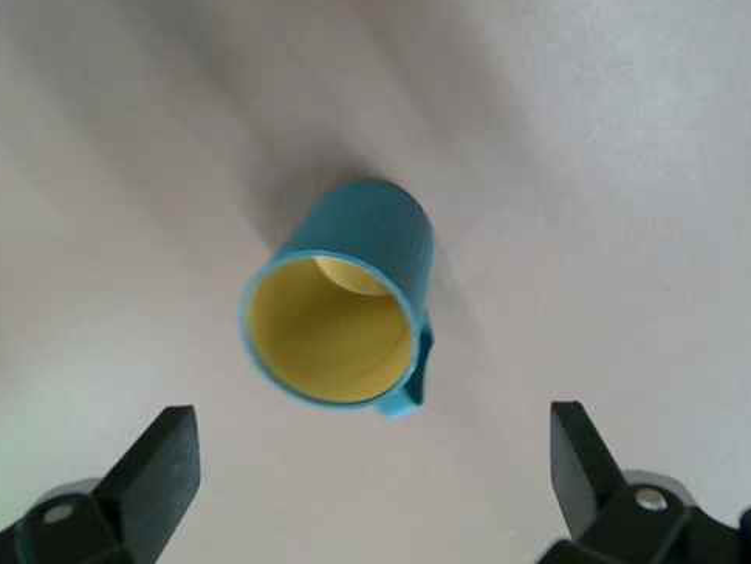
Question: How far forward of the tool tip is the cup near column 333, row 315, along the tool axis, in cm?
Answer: Roughly 15.8 centimetres.

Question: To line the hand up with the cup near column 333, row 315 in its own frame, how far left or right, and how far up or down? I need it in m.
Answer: 0.031 metres to the left and 0.024 metres down.

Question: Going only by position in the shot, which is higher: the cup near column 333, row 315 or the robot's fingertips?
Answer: The cup near column 333, row 315.

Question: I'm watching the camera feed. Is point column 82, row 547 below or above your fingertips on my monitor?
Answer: Below.

